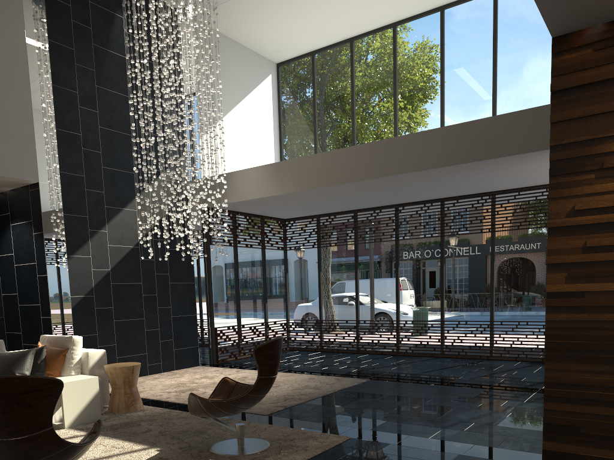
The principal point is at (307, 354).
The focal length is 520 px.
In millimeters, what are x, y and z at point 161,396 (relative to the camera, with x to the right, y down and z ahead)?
(-1841, 534, 6545)

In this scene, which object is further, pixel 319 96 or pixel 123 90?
pixel 319 96

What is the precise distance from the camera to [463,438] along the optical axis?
4332 millimetres

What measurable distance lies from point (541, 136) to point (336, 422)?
4.12m

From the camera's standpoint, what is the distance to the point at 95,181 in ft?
24.3

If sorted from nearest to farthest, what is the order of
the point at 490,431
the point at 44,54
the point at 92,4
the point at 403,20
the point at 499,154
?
the point at 490,431
the point at 499,154
the point at 44,54
the point at 92,4
the point at 403,20

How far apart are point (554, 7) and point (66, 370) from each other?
530 centimetres

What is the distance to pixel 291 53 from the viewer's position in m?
10.2

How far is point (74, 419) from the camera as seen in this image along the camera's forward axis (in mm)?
5126

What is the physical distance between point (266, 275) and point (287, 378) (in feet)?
12.0

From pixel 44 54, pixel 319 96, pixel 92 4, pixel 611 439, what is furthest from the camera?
pixel 319 96

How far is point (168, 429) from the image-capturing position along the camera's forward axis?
16.1 feet

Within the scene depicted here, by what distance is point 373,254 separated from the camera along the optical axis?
9.91 metres

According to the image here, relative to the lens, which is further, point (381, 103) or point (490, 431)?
point (381, 103)

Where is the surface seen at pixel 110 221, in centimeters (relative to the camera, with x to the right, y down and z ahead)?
(-290, -196, 763)

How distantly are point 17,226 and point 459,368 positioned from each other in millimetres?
6771

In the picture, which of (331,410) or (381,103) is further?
(381,103)

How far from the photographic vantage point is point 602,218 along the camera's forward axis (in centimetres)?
320

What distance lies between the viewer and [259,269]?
34.3 ft

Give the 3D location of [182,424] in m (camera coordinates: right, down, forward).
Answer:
(-1.22, 0.69, 5.06)

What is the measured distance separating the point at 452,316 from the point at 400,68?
4.50 m

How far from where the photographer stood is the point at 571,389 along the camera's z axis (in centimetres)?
343

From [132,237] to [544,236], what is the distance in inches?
254
